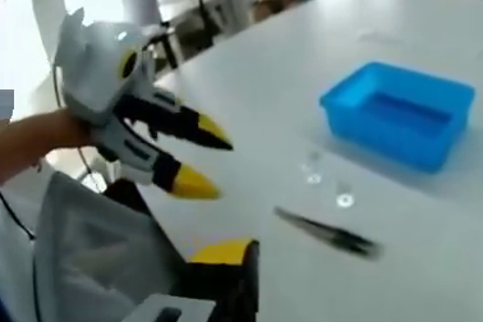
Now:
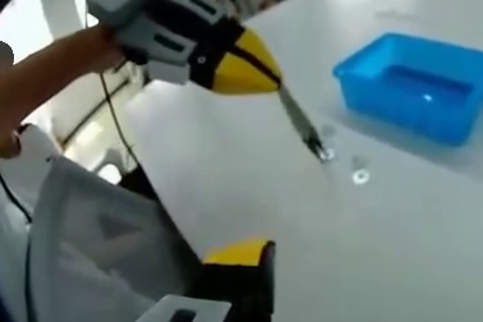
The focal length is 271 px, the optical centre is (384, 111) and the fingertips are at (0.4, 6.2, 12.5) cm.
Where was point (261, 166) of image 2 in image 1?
[250, 188]
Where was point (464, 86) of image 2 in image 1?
[442, 115]
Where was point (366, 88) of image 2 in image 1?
[349, 116]
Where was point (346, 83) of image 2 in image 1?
[331, 112]
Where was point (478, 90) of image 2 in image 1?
[455, 119]
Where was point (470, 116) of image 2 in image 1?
[448, 144]
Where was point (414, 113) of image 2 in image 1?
[395, 140]
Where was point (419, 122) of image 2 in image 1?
[399, 149]
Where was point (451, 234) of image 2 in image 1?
[430, 253]
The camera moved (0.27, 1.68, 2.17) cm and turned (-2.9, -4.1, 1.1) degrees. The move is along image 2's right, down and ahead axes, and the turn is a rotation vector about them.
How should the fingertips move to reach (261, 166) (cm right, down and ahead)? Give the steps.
Match in image 1: (250, 188)
Lens distortion: too large to triangulate
Depth ≈ 28.4 cm
Right of the camera ≈ -14.2 cm
Down from the camera ≈ 6.4 cm
From the fingertips = (right, down, depth) − fingertips = (-14.2, 6.4, 28.4) − (0.4, 6.2, 12.5) = (-14.6, 0.2, 15.9) cm
If I closed now, would that point be between the fingertips? no
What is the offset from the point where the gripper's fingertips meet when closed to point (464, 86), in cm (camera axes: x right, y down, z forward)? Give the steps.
Match in image 1: (442, 115)
Lens distortion: small
Without the rotation = (442, 115) rotated by (2.9, 4.1, -1.1) degrees = (463, 100)
Shift in y = 100 − 86 = 14 px
Pixels from centre = 100 − 111 = -11 px
Depth = (focal length × move down − pixels from centre × move ahead) ÷ shift = (271 × 1.68 − (-11) × 2.17) ÷ 14 = (455.28 − (-23.87)) ÷ 14 = 479.15 ÷ 14 = 34.2 cm
Right of the camera ≈ 10.4 cm
Down from the camera ≈ -3.3 cm
From the fingertips = (right, down, depth) − fingertips = (10.4, -3.3, 34.2) − (0.4, 6.2, 12.5) = (10.0, -9.5, 21.7) cm
If I closed now, would that point be between the fingertips? no
